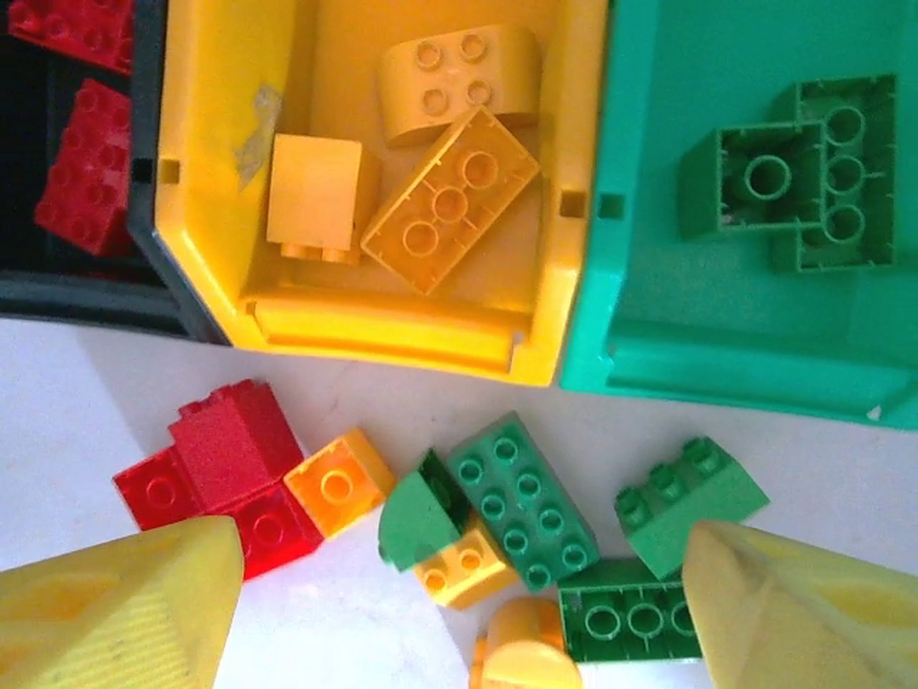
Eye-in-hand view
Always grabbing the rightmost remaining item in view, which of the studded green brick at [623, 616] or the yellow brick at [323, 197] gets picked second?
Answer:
the yellow brick
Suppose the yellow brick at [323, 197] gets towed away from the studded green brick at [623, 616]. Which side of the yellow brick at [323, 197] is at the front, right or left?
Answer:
left
